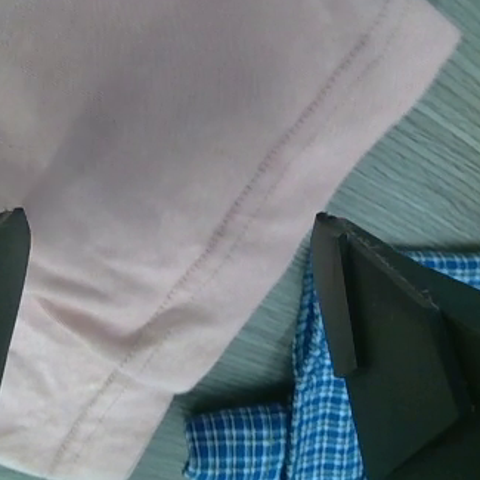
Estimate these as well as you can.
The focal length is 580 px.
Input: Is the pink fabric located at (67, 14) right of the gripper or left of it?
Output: Left.
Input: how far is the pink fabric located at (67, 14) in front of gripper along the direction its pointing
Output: 4.3 centimetres.
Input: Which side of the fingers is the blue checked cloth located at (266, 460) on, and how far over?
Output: Right 3.4 centimetres.
